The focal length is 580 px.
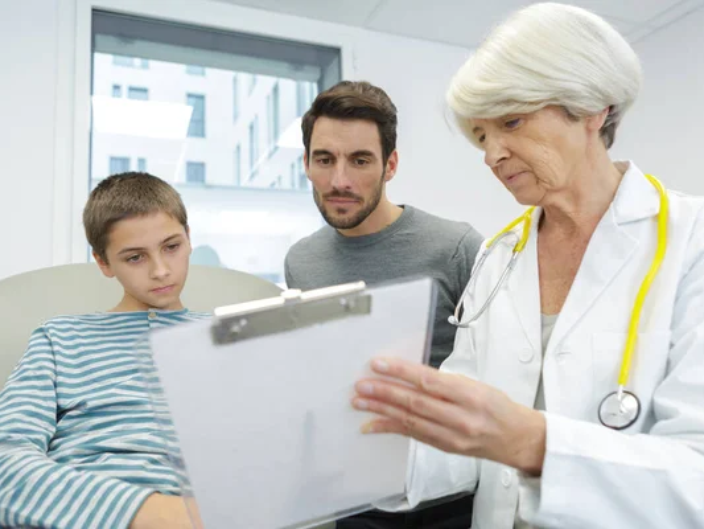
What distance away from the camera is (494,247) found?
1170mm

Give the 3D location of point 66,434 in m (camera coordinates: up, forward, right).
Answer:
(-0.30, 1.02, -0.50)

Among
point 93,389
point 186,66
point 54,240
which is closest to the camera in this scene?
point 93,389

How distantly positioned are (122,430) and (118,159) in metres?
1.50

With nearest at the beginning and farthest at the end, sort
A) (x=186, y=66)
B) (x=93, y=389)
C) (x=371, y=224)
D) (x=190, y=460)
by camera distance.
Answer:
(x=190, y=460) → (x=93, y=389) → (x=371, y=224) → (x=186, y=66)

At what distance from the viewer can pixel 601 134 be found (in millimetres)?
1049

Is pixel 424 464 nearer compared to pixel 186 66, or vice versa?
pixel 424 464

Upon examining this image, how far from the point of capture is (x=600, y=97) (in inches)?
37.6

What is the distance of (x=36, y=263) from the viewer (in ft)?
6.59

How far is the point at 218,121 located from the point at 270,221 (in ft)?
1.54

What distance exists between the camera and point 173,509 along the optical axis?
0.84m

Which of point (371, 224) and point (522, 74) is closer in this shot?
point (522, 74)

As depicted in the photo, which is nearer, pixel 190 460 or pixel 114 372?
pixel 190 460

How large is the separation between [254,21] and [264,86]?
0.26 meters

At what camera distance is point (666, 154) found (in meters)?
2.73

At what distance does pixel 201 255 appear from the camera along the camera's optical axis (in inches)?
90.6

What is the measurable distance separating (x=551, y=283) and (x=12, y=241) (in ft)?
5.86

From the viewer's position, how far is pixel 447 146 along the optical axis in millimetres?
2712

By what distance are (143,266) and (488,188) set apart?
197 cm

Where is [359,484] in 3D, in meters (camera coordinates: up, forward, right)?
(-0.26, 0.69, 0.01)

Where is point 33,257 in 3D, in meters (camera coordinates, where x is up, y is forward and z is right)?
(0.03, 2.01, -1.10)

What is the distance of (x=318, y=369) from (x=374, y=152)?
3.43ft

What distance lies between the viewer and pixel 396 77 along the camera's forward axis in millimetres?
2656
